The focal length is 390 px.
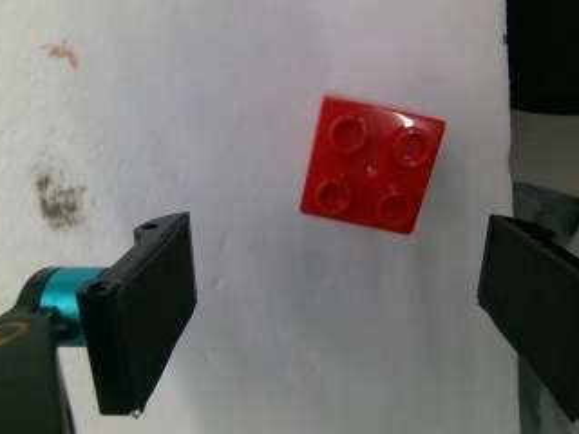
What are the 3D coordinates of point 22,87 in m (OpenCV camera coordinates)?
(-0.101, -0.049, 0.150)

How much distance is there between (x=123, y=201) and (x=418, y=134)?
118 mm

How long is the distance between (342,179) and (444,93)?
6.0 cm

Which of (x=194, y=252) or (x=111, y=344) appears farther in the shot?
(x=194, y=252)

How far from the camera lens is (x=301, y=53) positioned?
135 mm

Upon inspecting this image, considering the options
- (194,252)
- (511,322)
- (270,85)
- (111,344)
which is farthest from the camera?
(194,252)

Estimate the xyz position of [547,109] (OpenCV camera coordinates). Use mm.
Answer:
(168, -70, 249)

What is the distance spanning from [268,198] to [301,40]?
0.188 feet

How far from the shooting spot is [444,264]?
15.3 cm

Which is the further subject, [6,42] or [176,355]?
[176,355]

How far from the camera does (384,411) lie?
178 mm

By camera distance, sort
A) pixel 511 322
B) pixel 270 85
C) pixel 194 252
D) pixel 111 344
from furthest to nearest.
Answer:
pixel 194 252 > pixel 270 85 > pixel 511 322 > pixel 111 344

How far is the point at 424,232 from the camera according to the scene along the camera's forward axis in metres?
0.150

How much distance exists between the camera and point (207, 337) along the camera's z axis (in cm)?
17.5

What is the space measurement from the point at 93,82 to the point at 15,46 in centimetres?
3.1

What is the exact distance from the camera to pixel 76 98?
0.490 feet

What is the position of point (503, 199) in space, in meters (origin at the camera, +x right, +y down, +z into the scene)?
(0.080, -0.006, 0.144)

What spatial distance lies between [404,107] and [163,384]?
0.531 feet

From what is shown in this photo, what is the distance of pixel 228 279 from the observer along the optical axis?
0.165 metres

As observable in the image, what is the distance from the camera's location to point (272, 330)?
0.170 meters

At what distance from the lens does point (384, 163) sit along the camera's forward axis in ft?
0.335

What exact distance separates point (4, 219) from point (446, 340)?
0.636 feet

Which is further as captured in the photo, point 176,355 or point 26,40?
point 176,355
